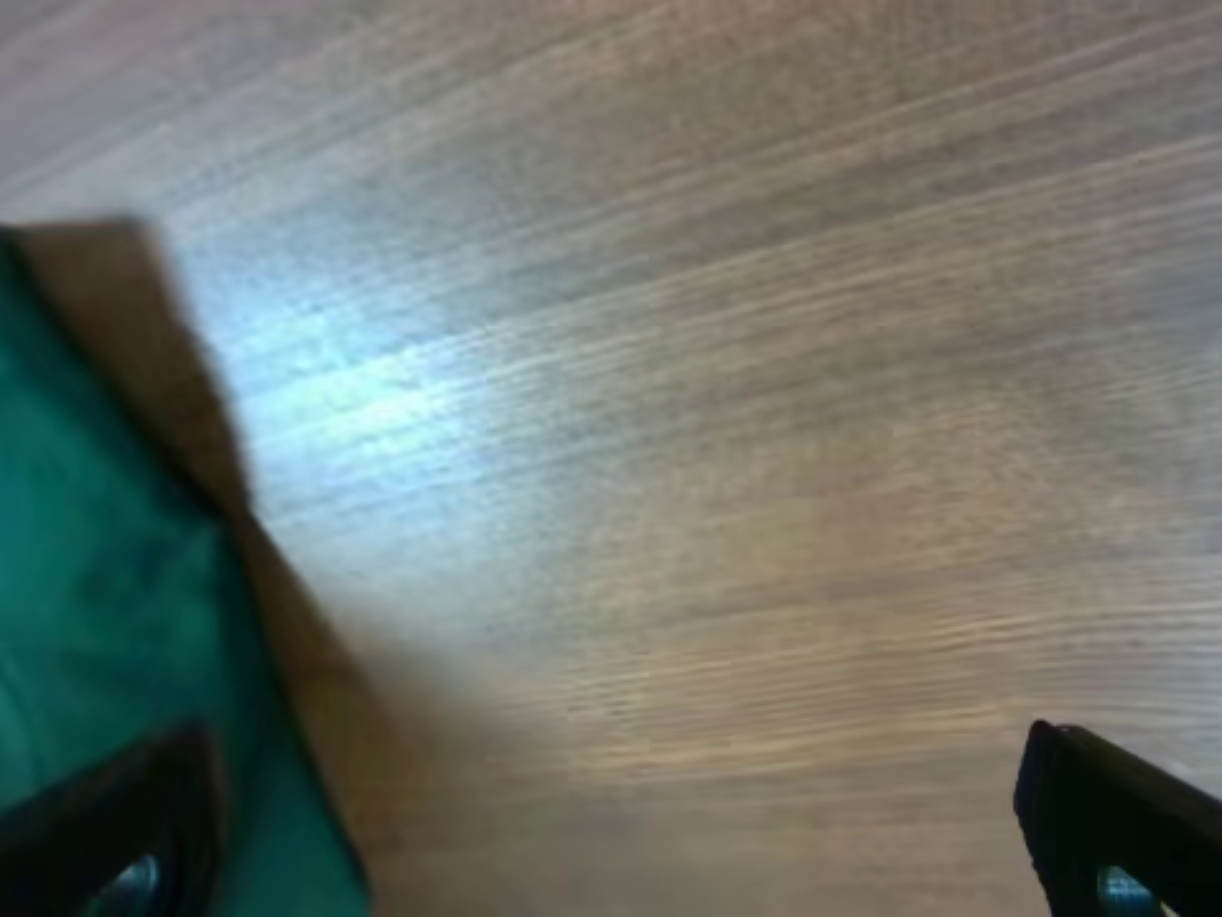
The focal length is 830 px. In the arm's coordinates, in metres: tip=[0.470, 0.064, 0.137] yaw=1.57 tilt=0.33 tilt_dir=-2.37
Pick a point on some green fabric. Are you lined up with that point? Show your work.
Green fabric: pixel (47, 625)
Going straight down, the gripper lands at: (766, 485)
Gap right in the image ~ -0.243 m
Gap up in the image ~ -0.060 m
Image right, in the arm's axes = (cos(yaw), sin(yaw)) = (cos(1.57), sin(1.57)) = (0.001, 1.000)
Image up, in the arm's axes = (-sin(yaw), cos(yaw)) = (-1.000, 0.001)
Move = gap right * image right + gap up * image up = -0.243 * (0.001, 1.000) + (-0.060) * (-1.000, 0.001) = (0.060, -0.243) m
Target = tip + move = (0.470, 0.064) + (0.060, -0.243) = (0.530, -0.179) m
Length of the move = sqrt(0.060**2 + (-0.243)**2) = 0.250 m
Lined up (within 0.02 m)? 0.250 >= 0.02, so no
